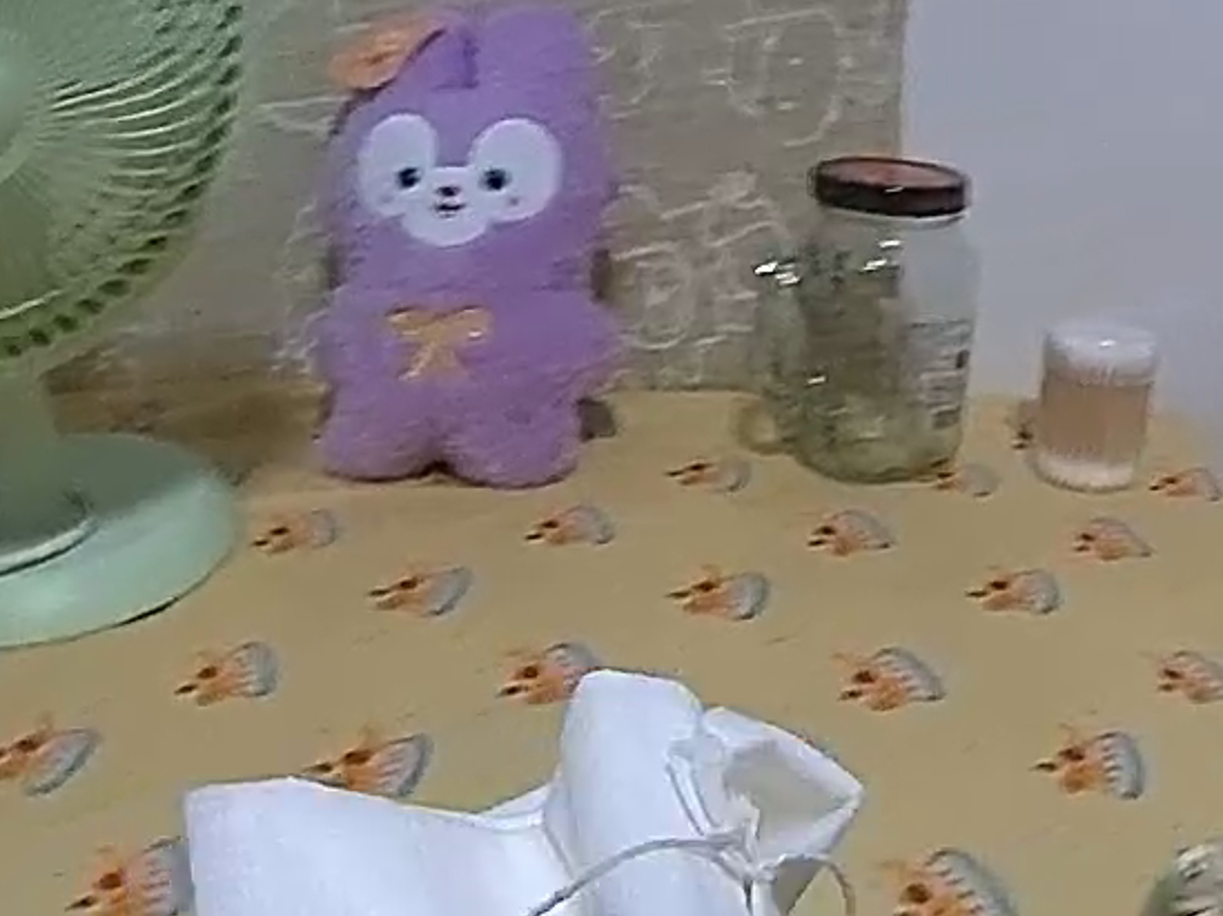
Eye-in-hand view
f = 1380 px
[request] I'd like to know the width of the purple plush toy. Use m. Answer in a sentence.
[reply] From the image, the width of the purple plush toy is estimated at 0.119 metres.
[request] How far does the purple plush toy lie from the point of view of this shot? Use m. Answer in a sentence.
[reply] As far as I can tell, the purple plush toy is 0.586 metres from the camera.
